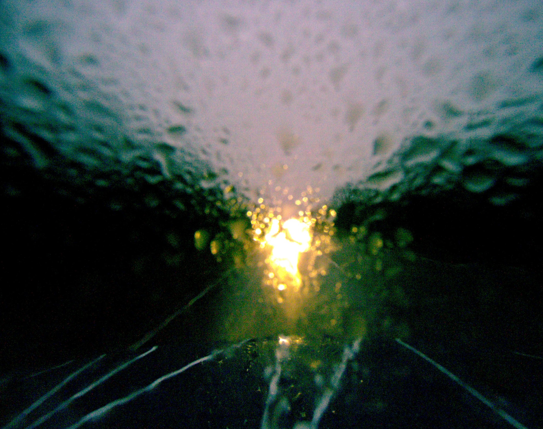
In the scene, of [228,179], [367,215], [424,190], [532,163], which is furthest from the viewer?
[228,179]

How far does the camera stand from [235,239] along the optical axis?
30077 millimetres

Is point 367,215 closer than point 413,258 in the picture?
No

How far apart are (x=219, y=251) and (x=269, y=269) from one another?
857 centimetres

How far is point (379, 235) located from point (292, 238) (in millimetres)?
9623

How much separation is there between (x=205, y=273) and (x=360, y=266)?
5818mm

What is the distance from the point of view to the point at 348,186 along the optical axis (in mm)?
45917

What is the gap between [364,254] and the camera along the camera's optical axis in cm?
1133

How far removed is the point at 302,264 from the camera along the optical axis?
885 cm

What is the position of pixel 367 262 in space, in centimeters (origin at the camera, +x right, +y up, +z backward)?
(405, -203, -888)

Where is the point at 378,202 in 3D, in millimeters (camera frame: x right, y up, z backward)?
(13093, 1453, -26139)

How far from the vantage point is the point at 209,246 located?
20.3 m

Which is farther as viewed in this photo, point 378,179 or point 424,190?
point 378,179

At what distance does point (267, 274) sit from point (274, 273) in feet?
0.86

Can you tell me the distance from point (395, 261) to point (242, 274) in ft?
21.1

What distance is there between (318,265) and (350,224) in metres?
27.7

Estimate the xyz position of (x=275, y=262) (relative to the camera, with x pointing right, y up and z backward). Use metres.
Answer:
(0.19, -2.19, -9.80)

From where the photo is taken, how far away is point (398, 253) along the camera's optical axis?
36.8 ft

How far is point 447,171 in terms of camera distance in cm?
1431

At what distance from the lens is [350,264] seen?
28.2ft

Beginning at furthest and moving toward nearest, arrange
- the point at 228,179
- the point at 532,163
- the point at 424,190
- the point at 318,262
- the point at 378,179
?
1. the point at 228,179
2. the point at 378,179
3. the point at 424,190
4. the point at 532,163
5. the point at 318,262

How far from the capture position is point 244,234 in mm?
35348

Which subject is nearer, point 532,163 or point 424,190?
point 532,163
